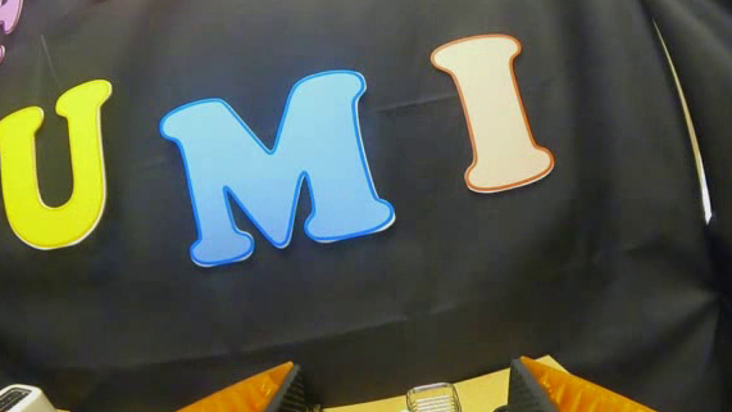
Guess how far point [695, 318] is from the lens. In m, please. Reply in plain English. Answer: It's roughly 0.644 metres from the lens.
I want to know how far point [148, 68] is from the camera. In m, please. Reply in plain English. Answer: About 0.609 metres.
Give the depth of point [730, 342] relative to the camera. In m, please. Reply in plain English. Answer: Roughly 0.597 metres.
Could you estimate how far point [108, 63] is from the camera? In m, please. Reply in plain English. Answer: The camera is 0.596 metres from point [108, 63].
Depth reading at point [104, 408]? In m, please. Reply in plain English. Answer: It's about 0.599 metres away.
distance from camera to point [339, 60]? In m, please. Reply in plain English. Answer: About 0.641 metres.
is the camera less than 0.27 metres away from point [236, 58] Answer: No
